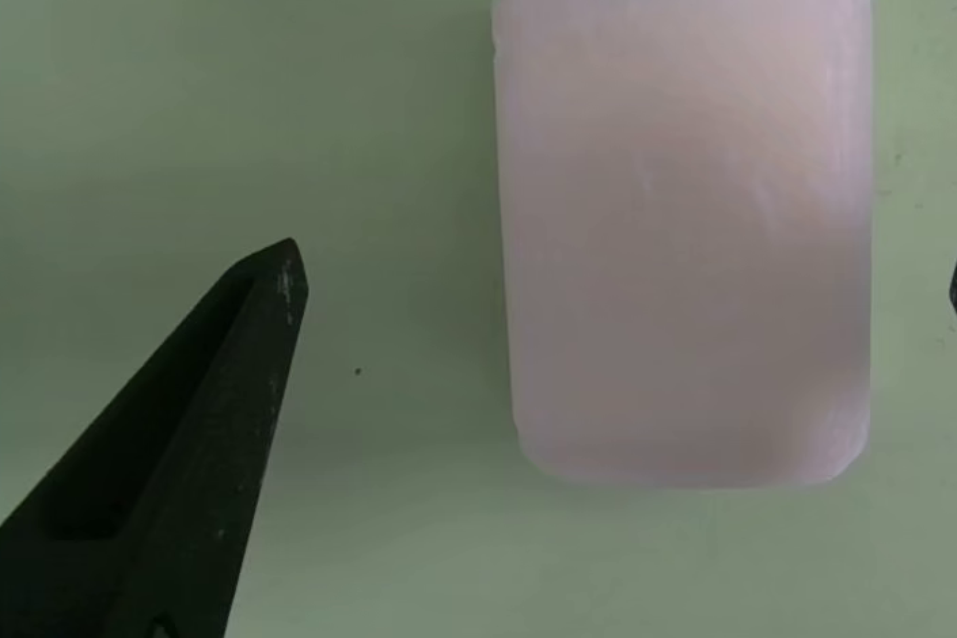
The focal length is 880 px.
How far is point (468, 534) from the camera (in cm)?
17.9
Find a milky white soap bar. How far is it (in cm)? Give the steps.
Position in the image: (684, 211)
Edge pixels: (501, 223), (872, 220)
Span in pixels = sqrt((872 - 501)^2 + (223 - 220)^2) = 371 px
True span: about 5.9 cm
Distance from the camera = focal length * true span / span in pixels = 880 * 5.9 / 371 = 14.0 cm
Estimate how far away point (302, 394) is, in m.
0.18
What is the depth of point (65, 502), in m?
0.08
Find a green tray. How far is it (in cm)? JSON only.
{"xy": [35, 75], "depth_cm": 17.0}
